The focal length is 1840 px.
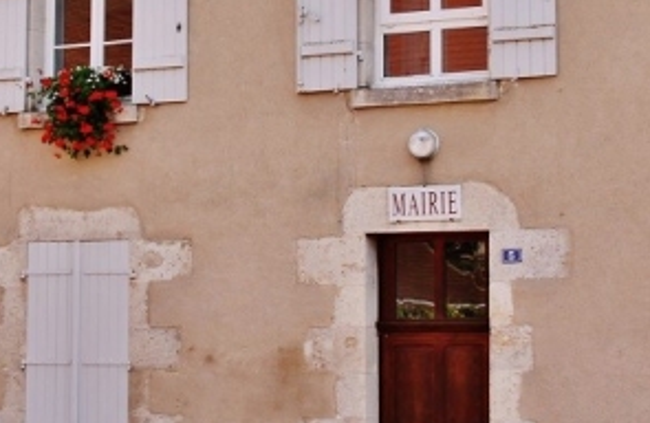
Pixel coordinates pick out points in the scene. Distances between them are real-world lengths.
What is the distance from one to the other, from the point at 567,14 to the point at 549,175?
0.79 m

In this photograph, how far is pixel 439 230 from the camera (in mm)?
9226

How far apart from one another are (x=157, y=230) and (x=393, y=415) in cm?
164

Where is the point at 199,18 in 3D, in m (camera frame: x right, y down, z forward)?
(-0.68, -1.04, 9.88)

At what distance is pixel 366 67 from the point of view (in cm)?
947

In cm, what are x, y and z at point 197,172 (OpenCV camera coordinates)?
(-68, -21, 984)

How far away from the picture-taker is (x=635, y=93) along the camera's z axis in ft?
28.7

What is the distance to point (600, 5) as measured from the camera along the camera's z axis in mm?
8863

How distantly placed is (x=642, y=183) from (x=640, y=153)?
5.8 inches

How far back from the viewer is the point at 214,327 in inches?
384

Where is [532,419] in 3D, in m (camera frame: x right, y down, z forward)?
(1.00, 1.00, 8.94)

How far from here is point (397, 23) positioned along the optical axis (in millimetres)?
9524

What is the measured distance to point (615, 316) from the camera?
875 cm

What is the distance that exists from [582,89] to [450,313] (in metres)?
1.37

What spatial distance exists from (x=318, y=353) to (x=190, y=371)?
0.78 m

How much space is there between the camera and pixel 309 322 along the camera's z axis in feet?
31.2

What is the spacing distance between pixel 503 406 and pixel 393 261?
1018 mm

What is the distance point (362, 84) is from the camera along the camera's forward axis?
9424 millimetres
